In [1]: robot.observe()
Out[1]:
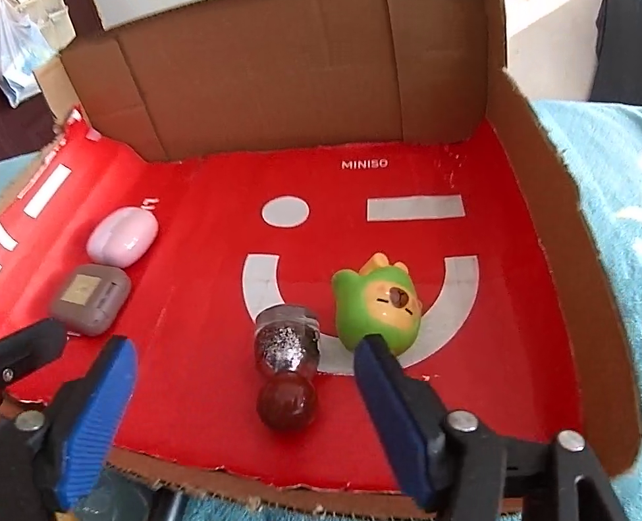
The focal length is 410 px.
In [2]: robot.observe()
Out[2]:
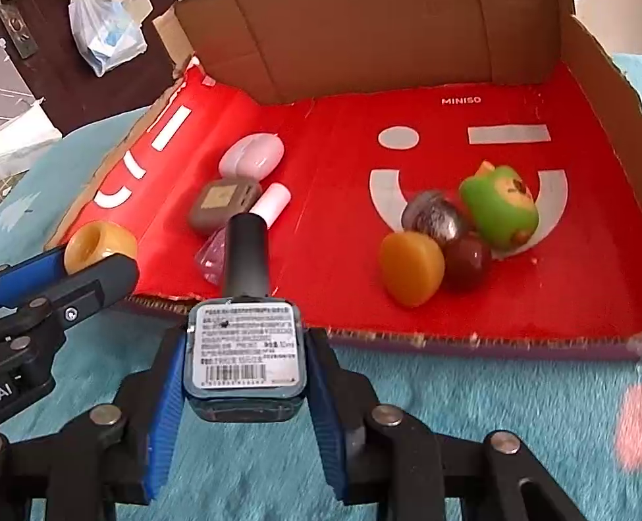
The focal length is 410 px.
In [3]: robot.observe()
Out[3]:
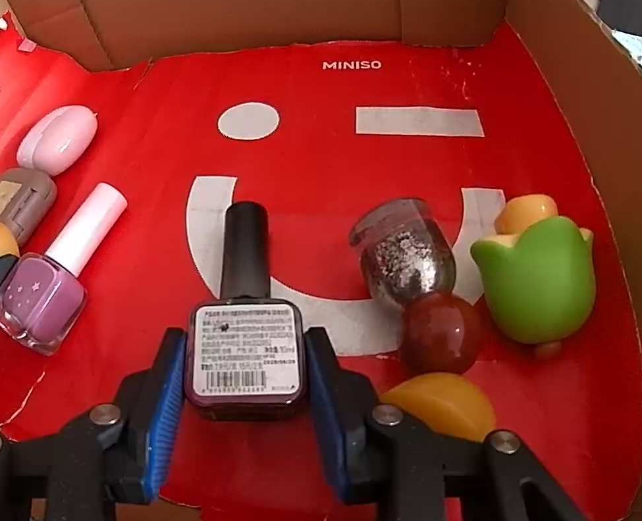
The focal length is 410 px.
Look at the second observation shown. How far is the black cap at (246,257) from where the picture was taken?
140 mm

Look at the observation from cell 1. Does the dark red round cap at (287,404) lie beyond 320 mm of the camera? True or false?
false

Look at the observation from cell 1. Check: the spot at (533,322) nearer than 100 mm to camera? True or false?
false

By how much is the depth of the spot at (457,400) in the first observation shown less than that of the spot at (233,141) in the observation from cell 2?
184 mm

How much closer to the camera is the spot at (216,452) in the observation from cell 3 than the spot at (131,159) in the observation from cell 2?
180 mm

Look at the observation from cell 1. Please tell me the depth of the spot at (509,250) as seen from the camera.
212 mm

